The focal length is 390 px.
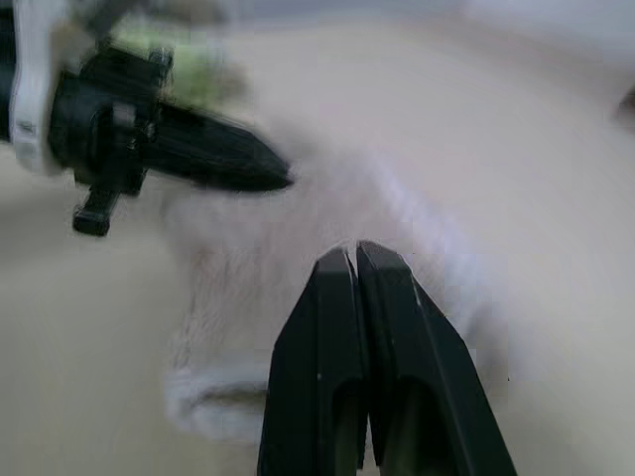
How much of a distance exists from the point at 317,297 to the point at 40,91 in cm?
14.5

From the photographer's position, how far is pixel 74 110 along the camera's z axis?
0.505 ft

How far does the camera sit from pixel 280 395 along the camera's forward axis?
0.058 metres

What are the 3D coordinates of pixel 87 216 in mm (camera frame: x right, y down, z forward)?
(-94, -9, 163)

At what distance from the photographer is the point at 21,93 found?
0.477ft

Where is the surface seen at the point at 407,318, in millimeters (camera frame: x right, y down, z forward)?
(16, 14, 66)

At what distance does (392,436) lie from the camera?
63 mm

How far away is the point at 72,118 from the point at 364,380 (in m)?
0.156

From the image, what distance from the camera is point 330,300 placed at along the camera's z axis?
7.1 centimetres

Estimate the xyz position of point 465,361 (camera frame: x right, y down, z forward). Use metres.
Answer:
(0.025, 0.020, 0.063)

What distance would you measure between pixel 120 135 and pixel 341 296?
0.456ft

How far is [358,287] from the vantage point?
82mm

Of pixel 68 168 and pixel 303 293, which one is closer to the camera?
pixel 303 293

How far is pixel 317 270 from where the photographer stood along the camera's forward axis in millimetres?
79

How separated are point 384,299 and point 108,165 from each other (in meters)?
0.148

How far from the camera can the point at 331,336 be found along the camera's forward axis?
64 mm

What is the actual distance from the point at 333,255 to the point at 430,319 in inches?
1.09

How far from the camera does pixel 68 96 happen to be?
15.4cm

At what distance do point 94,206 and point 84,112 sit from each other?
38mm

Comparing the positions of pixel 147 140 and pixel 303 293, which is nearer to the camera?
pixel 303 293
